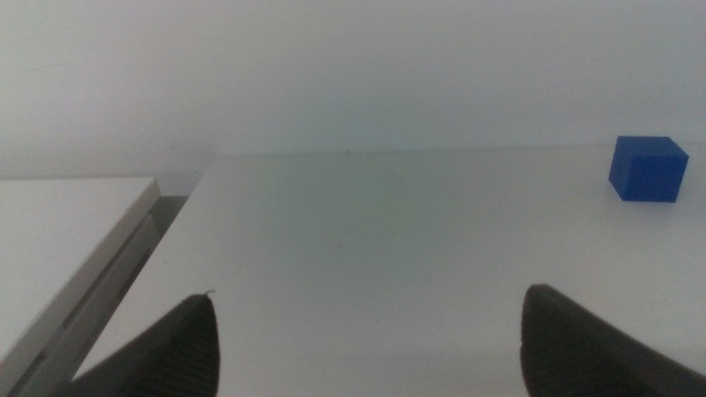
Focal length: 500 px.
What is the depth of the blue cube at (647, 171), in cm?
50.8
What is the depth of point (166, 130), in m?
0.641
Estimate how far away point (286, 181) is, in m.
0.578
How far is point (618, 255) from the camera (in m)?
0.423
